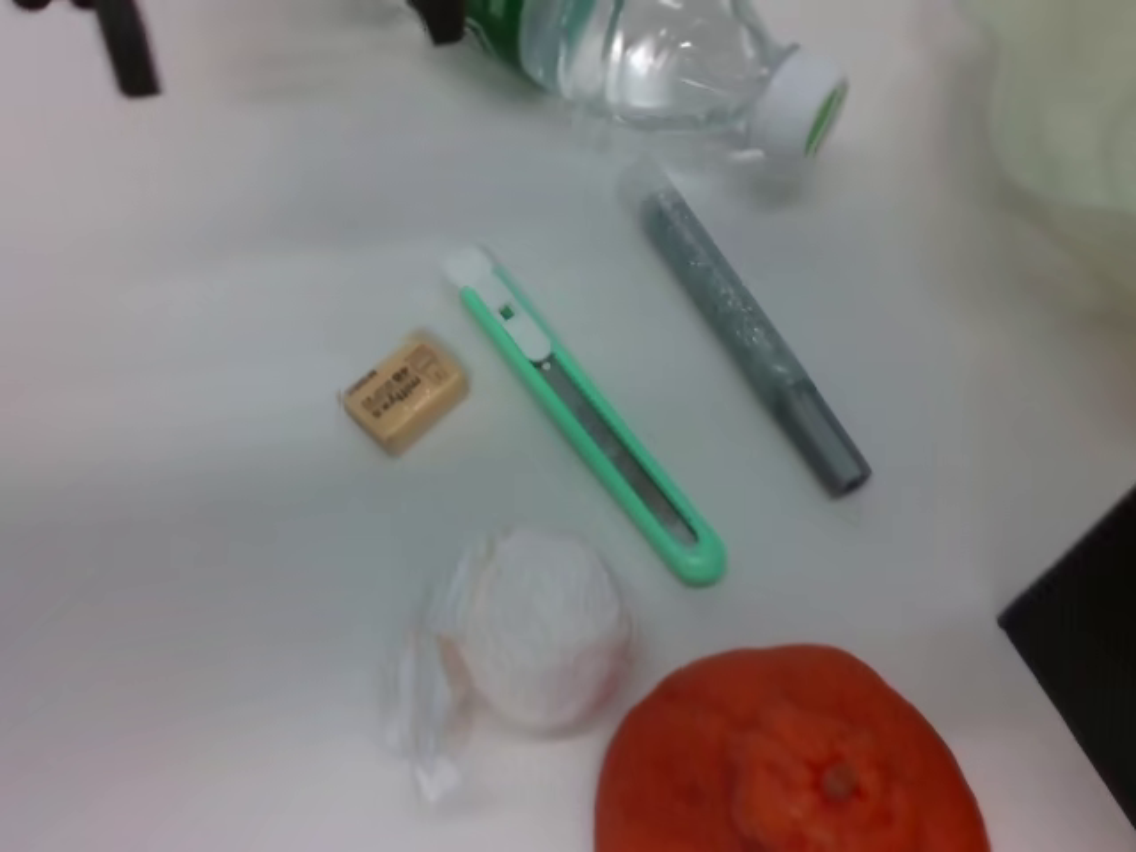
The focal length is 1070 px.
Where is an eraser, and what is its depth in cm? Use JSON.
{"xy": [419, 382], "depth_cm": 31.4}
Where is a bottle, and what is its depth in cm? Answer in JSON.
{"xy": [652, 66], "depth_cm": 34.0}
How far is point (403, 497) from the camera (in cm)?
30.9
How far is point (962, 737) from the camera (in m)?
0.28
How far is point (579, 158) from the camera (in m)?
0.37
